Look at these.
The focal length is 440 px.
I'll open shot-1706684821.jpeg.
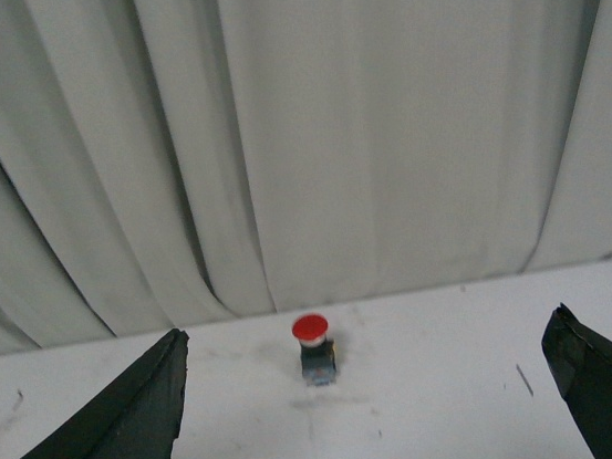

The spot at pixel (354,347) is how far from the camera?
about 0.522 m
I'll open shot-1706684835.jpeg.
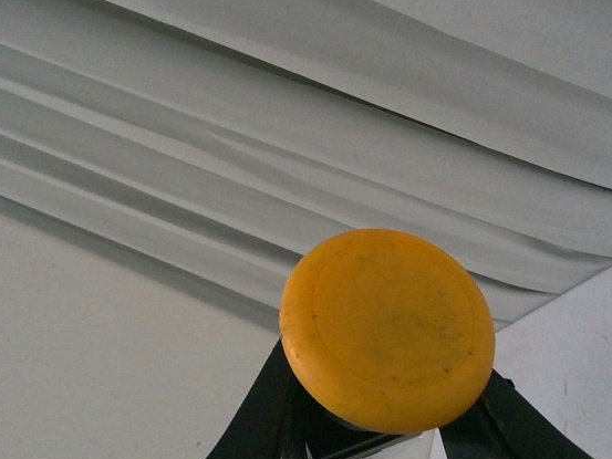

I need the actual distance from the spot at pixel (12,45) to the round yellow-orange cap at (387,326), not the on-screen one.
about 0.547 m
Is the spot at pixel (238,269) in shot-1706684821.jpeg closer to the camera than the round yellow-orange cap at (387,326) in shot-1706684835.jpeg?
no
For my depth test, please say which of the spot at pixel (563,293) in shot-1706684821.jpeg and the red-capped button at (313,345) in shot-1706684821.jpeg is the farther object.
the spot at pixel (563,293) in shot-1706684821.jpeg
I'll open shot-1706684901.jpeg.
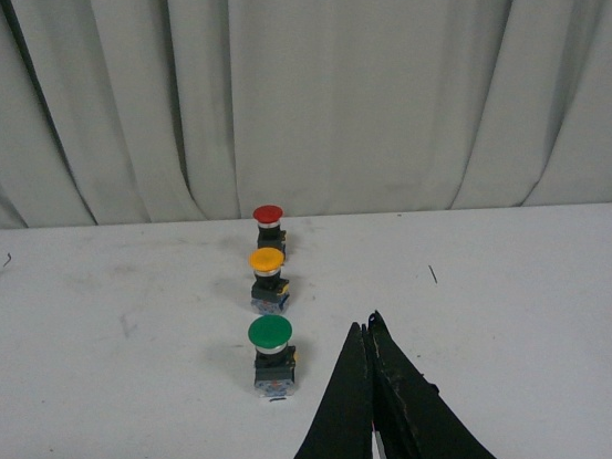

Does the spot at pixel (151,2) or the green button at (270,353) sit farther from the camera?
the spot at pixel (151,2)
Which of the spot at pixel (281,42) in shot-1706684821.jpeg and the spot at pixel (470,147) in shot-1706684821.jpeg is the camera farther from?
the spot at pixel (470,147) in shot-1706684821.jpeg
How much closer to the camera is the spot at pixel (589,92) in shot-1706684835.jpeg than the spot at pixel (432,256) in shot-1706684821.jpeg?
0.198 m
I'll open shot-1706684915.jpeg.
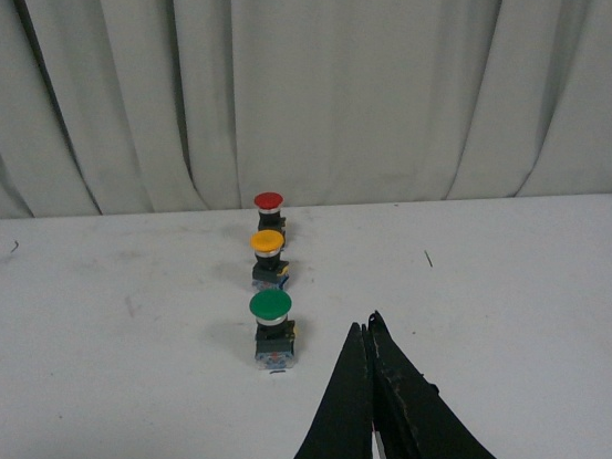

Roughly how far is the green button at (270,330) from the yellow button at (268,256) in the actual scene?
about 0.108 m
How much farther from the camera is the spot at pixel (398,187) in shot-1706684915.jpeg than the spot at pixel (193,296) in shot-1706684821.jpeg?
0.144 m
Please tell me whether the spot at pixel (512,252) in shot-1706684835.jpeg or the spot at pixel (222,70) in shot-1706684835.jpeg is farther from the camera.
the spot at pixel (512,252) in shot-1706684835.jpeg
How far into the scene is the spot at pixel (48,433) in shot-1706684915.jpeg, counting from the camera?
about 0.383 m
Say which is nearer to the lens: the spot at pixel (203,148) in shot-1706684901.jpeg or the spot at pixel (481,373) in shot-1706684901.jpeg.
the spot at pixel (481,373) in shot-1706684901.jpeg
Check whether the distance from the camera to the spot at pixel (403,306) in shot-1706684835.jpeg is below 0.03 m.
no
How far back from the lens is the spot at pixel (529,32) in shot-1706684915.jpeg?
about 0.568 m
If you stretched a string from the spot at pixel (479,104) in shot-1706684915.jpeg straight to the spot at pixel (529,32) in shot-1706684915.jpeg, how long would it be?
about 0.105 m
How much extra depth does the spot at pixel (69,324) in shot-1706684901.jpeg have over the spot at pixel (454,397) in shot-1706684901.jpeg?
about 0.102 m
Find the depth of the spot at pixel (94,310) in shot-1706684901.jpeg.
about 0.532 m
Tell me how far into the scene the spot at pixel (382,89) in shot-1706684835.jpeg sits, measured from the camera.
about 0.387 m
